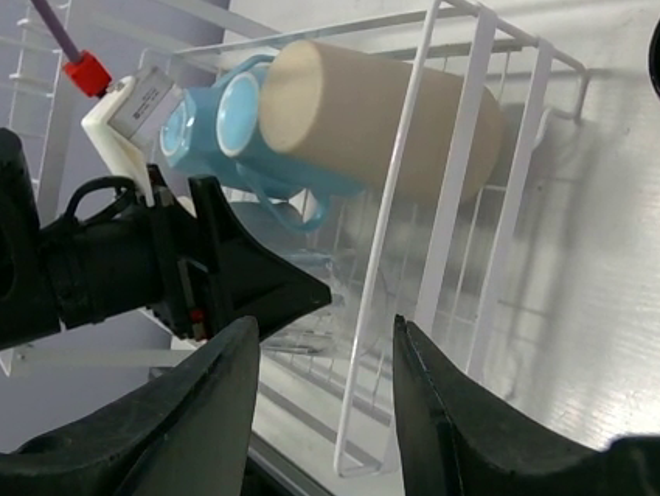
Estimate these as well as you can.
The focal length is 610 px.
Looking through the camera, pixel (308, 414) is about 560 mm away.
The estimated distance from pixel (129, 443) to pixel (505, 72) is 405 mm.
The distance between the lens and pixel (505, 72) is 423 mm.
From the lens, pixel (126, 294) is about 347 mm away.
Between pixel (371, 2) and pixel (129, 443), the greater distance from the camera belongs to pixel (371, 2).
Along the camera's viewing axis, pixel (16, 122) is 539 mm out.
